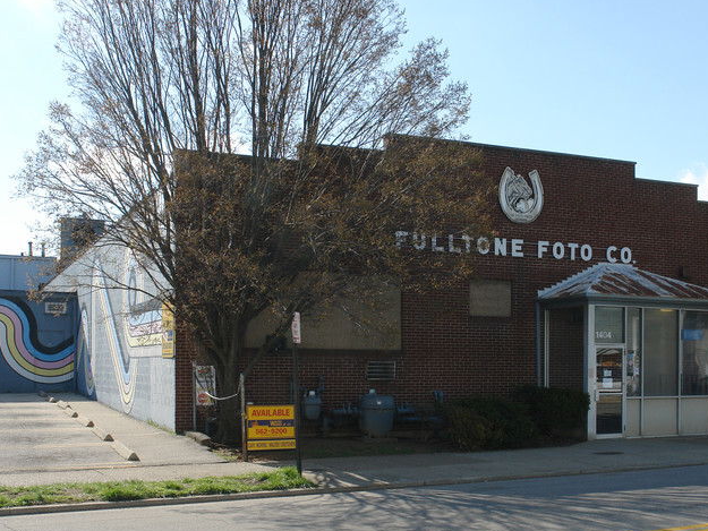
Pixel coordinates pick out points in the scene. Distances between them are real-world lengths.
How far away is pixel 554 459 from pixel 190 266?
758 centimetres

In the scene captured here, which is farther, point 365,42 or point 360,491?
point 365,42

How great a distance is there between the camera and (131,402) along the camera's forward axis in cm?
2298

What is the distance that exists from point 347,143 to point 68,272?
2098 cm

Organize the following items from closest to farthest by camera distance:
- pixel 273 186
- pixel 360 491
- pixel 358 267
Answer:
1. pixel 360 491
2. pixel 273 186
3. pixel 358 267

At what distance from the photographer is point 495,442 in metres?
16.7

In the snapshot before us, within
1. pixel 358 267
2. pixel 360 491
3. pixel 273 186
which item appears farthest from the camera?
pixel 358 267

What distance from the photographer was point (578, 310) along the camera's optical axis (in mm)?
19821

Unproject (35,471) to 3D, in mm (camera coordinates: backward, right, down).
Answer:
(-13728, -5146, 3345)

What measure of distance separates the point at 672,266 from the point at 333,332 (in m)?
9.72

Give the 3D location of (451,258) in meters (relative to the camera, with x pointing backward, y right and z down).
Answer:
(-16.41, 1.93, -0.14)

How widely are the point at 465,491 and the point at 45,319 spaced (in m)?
26.1

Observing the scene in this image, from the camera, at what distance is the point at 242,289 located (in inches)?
554

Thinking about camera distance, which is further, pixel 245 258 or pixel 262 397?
pixel 262 397

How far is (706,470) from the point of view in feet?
46.2

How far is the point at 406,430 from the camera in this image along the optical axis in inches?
726

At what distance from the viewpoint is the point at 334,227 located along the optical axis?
13747 mm

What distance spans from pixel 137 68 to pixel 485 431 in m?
9.55

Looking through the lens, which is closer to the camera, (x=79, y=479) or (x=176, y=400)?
(x=79, y=479)

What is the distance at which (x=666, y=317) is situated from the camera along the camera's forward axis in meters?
19.7

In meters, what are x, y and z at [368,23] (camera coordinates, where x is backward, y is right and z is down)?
(-15.53, 0.28, -4.48)

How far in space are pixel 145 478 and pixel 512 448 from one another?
7.57 m

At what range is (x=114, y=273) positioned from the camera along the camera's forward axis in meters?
24.7
